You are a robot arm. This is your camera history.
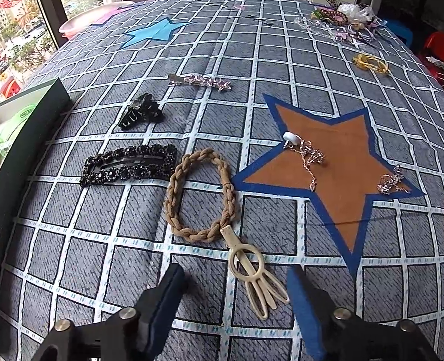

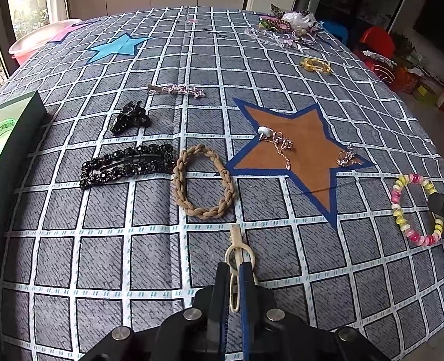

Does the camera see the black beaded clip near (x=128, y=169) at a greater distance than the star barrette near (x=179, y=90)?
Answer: no
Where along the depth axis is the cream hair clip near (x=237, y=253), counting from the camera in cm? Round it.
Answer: about 14 cm
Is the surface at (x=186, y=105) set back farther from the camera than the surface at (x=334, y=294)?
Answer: yes
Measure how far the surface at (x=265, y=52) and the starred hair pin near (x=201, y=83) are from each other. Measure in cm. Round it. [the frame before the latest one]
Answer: about 10 cm
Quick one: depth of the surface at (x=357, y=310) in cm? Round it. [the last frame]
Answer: about 13 cm
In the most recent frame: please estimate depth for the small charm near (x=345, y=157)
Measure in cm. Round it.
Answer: about 21 cm
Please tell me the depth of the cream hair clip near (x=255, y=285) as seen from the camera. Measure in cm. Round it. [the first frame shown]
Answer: about 12 cm
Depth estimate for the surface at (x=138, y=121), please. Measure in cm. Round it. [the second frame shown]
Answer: about 21 cm
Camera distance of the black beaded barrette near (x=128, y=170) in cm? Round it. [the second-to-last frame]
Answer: about 15 cm
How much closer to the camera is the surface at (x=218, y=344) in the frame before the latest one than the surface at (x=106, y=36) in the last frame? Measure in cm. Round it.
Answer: 26 cm
